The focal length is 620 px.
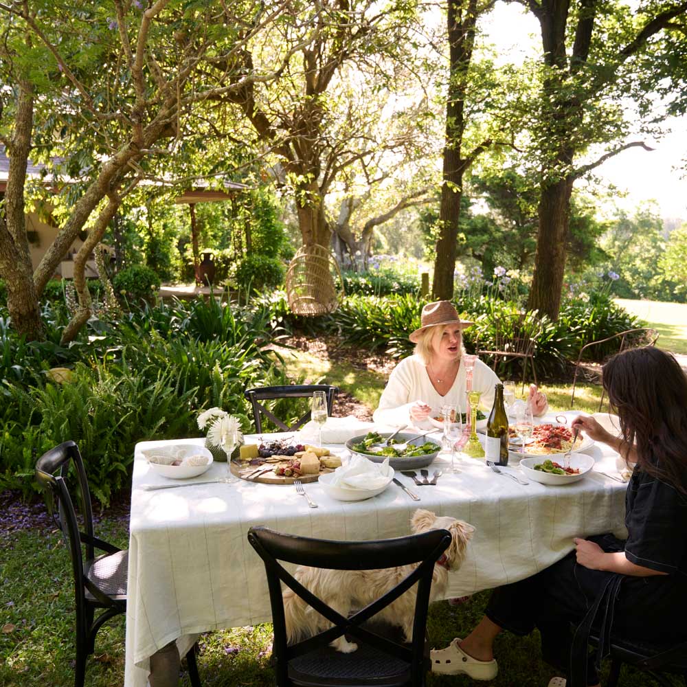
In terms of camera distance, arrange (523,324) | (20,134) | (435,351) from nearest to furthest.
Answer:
(435,351) → (20,134) → (523,324)

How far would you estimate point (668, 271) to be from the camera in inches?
1458

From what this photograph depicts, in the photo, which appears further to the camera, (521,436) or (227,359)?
(227,359)

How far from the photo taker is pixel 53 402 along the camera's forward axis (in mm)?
4836

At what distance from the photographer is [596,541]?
7.91 feet

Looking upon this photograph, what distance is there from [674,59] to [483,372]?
21.3 feet

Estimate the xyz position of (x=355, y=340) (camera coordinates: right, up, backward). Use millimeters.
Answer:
(208, 53, -10680)

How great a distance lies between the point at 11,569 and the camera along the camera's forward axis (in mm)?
3697

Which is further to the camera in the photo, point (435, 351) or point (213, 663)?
point (435, 351)

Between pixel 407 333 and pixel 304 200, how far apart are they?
2944 mm

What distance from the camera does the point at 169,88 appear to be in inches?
233

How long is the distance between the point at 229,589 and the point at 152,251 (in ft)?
58.4

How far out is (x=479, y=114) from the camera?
8828mm

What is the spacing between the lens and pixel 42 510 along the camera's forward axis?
175 inches

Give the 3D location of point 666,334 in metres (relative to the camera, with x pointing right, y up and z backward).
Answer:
(8.98, 0.26, -17.19)

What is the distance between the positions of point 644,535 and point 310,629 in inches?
45.2

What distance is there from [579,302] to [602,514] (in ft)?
36.7

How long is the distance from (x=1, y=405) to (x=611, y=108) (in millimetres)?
8062

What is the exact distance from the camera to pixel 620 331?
11.0 m

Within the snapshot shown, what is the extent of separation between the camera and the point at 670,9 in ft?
31.7

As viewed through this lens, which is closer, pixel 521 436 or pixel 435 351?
pixel 521 436

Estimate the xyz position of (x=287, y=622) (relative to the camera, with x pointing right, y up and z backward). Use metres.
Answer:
(-0.19, -0.94, -2.08)

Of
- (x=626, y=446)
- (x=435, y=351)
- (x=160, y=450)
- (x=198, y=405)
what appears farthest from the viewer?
(x=198, y=405)
